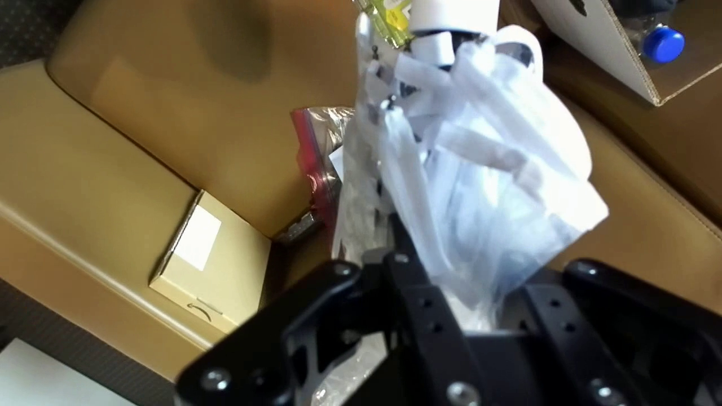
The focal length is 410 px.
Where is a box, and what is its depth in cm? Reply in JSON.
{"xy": [209, 275], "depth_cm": 62.4}
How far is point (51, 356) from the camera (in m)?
1.559
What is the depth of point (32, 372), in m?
1.480
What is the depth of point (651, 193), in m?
0.430
